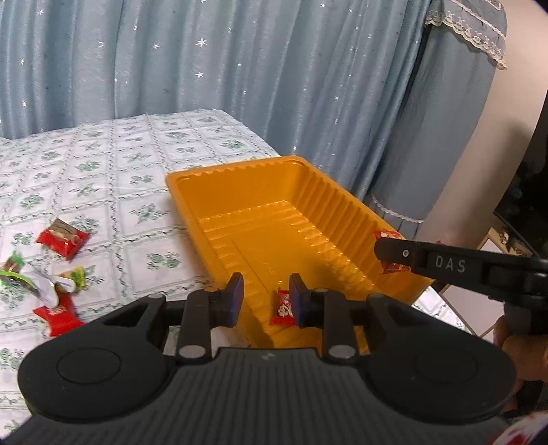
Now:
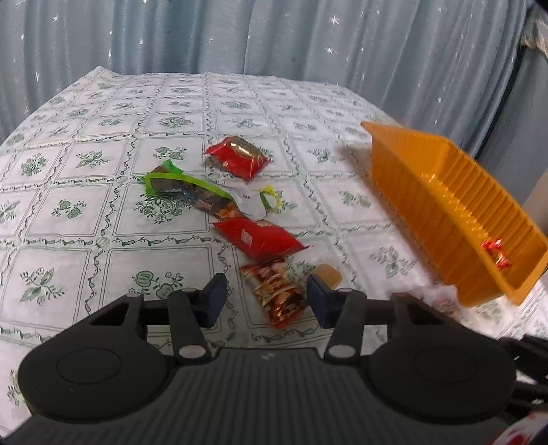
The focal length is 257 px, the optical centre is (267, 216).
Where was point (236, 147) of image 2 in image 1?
[53, 232]
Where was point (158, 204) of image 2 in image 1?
[11, 291]
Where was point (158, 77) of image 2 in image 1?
[38, 140]
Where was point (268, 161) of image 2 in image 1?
[91, 233]
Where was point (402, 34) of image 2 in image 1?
[283, 39]
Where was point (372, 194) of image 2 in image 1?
[184, 250]
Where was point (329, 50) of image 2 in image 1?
[199, 74]
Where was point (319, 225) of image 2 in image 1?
[117, 297]
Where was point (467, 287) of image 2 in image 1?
hidden
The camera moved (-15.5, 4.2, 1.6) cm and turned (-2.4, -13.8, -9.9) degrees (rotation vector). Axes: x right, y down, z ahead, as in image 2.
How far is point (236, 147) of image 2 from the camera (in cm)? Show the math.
Match in image 1: (53, 232)
Lens distortion: too large to triangulate
Estimated depth ≈ 25.9 cm
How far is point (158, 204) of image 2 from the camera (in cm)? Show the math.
Match in image 1: (11, 291)
Lens distortion: too large to triangulate
Estimated depth ≈ 22.2 cm
